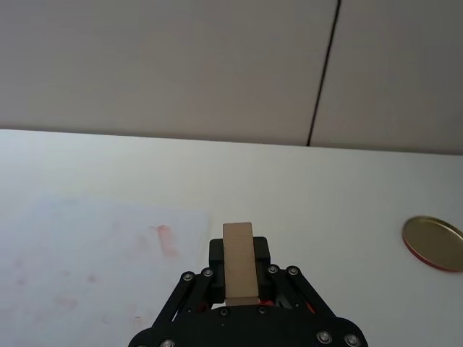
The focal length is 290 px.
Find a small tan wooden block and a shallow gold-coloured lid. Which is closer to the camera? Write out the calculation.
Small tan wooden block: at (241, 289), depth: about 14.8 cm
Shallow gold-coloured lid: at (431, 238), depth: about 30.1 cm
Comparison: 14.8 < 30.1
Closer: small tan wooden block
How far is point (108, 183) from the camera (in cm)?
36.2
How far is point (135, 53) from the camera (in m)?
0.367
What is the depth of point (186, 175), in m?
0.377
